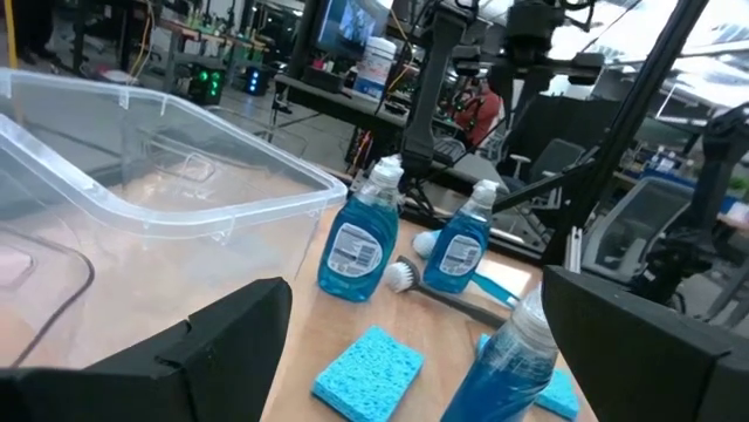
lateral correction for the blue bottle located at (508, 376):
right
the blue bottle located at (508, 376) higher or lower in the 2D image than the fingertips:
lower
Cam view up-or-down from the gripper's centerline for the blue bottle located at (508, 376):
down
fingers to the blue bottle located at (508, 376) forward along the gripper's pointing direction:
0.07 m
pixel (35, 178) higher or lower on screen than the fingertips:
higher
